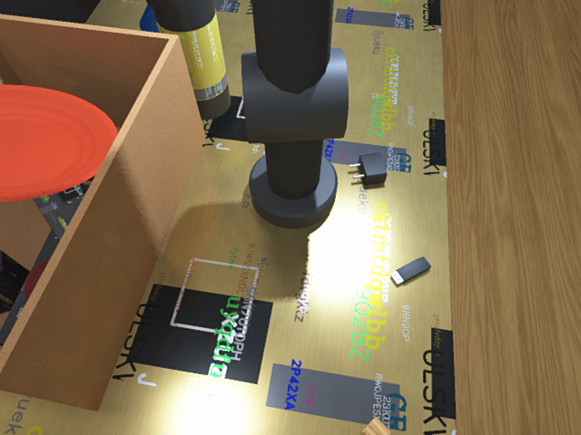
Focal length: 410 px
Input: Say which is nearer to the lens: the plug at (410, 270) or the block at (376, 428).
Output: block
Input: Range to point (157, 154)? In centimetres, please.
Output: 46.4
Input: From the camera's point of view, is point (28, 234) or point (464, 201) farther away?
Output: point (464, 201)
